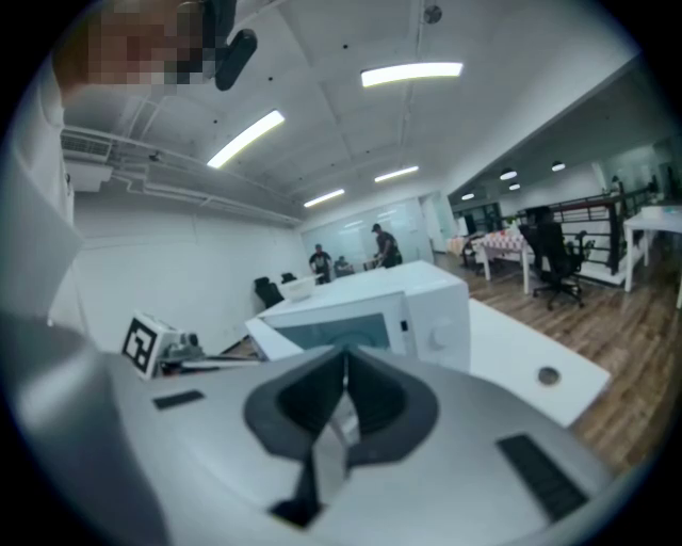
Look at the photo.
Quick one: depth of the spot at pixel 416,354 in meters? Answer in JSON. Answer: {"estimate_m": 0.25}
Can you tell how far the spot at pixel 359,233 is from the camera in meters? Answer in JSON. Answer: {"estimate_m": 5.33}
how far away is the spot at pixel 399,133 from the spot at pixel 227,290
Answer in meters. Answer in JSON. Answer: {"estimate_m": 5.48}
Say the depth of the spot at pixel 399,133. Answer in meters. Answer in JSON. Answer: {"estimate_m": 3.31}
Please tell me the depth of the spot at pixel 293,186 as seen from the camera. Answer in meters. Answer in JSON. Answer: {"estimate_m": 4.75}
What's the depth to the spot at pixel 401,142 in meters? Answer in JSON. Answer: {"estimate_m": 3.64}
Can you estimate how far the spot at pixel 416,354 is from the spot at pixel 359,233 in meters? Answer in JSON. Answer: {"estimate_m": 5.27}
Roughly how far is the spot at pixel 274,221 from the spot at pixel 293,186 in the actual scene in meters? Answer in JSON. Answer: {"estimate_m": 1.30}
